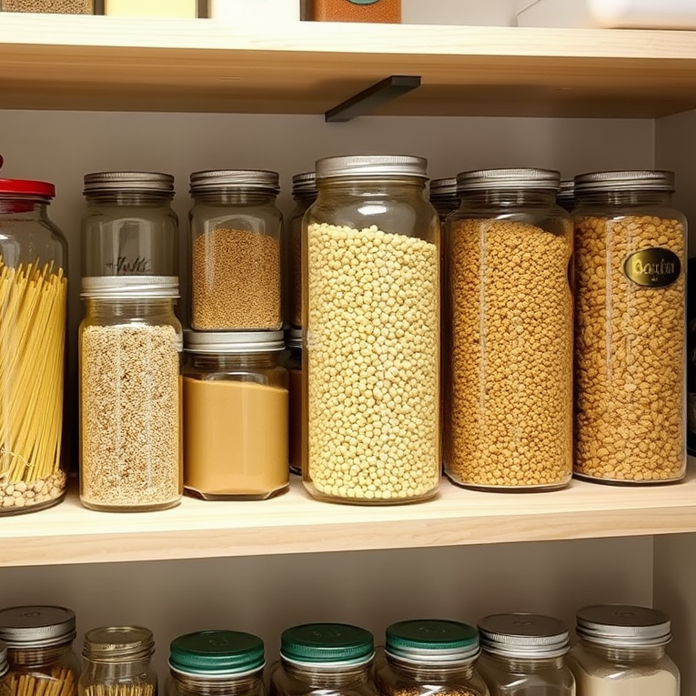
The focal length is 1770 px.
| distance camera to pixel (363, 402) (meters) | 1.27 |
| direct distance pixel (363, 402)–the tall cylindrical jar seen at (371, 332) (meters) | 0.05 |
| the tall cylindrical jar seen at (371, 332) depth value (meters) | 1.27 |
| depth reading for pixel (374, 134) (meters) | 1.48 |
